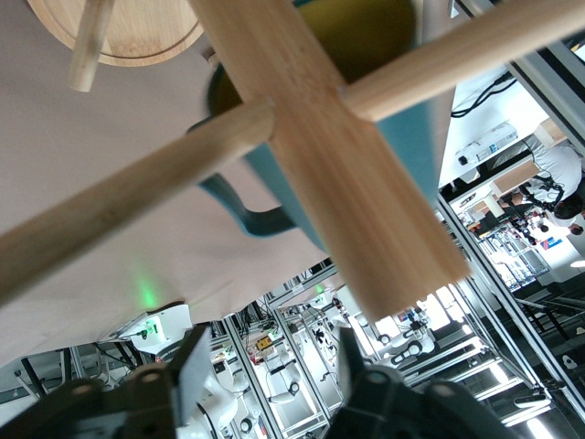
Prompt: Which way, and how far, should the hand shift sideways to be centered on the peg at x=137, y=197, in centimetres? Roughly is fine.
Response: Roughly 2 cm left.

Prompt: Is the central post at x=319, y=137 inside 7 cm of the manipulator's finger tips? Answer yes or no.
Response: No.

